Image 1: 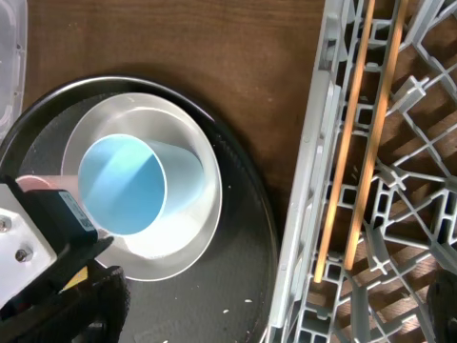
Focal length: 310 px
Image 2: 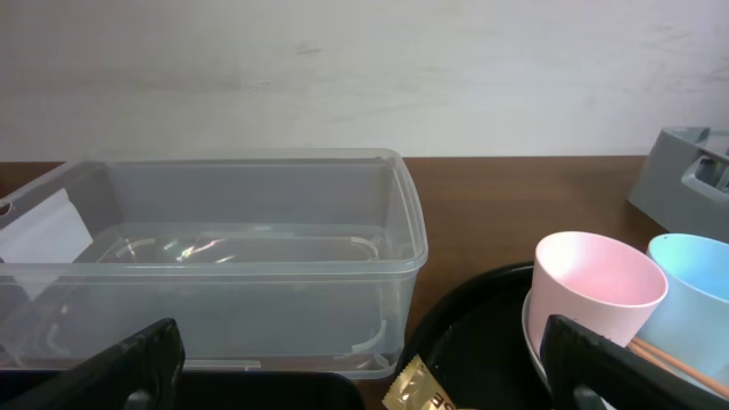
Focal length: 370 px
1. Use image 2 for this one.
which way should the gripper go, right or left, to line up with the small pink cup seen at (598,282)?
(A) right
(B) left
A
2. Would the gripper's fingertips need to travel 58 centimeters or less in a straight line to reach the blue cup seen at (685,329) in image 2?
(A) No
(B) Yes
B
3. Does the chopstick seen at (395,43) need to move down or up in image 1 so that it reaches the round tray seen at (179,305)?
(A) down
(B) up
A
